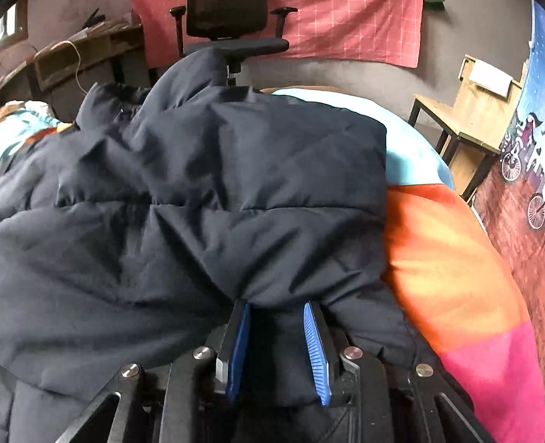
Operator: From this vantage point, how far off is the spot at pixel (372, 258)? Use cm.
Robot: Its depth is about 12.2 centimetres.
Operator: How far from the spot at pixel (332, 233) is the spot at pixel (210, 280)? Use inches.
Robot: roughly 2.6 inches
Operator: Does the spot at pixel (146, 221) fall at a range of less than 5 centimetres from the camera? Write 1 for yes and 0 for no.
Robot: 0
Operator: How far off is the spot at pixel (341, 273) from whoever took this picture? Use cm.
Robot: That's 11.3 centimetres.
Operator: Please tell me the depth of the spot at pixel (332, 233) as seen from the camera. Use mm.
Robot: 118 millimetres.
